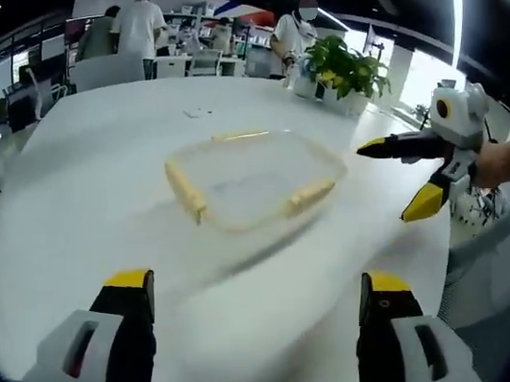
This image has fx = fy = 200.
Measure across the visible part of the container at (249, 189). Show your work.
Physical size ≈ 13.2 cm
Edge pixels: (232, 134), (284, 246)
Size in pixels = √((284 - 232)² + (246 - 134)²) = 123 px
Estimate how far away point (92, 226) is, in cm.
16.3
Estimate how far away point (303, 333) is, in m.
0.130
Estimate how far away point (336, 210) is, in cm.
26.8
